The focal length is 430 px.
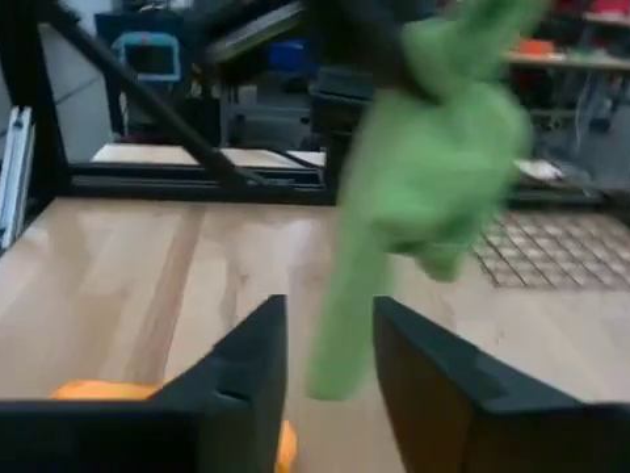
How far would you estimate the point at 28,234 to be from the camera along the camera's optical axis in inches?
16.60

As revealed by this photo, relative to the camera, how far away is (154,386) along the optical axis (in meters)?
0.282

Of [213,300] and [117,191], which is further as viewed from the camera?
[117,191]

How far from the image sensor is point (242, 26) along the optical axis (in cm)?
21.1

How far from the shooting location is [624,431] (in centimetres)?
3.8

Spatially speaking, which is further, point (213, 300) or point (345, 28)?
point (213, 300)

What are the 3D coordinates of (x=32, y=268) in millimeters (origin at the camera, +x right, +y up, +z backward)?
(-261, -30, -375)

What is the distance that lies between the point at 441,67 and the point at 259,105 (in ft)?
8.726

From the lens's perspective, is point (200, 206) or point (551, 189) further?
point (551, 189)

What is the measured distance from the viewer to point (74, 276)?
1.220 ft

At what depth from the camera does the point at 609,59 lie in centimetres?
275.4

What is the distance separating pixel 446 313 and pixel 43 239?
0.398 m

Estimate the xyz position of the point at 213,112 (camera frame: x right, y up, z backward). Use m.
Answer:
(-0.607, 0.737, -2.501)

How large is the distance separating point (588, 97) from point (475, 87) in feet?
12.081

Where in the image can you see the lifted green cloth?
[433, 158]

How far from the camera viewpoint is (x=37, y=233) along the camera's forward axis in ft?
1.396

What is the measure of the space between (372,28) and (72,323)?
0.301 metres

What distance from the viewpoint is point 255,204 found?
0.521 metres
